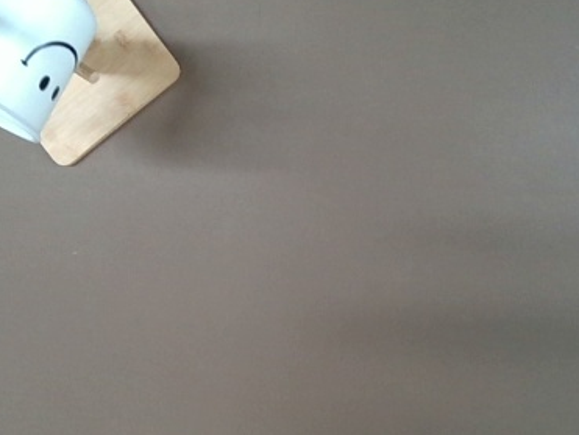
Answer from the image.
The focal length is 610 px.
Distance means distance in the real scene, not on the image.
Prompt: Please compute the straight-line distance between pixel x=564, y=95 and pixel x=44, y=272. Roughly is fine.
Response: 55 cm or so.

Prompt: what depth is pixel x=44, y=272 at
Roughly is fine.
Response: Pixel x=44, y=272 sits about 63 cm away.

Prompt: distance from camera to pixel x=111, y=297? Roughly is fine.
Response: Pixel x=111, y=297 sits about 63 cm away.

Prompt: Pixel x=75, y=309 is how far from pixel x=111, y=297? Roughly is fine.
Response: About 4 cm apart.

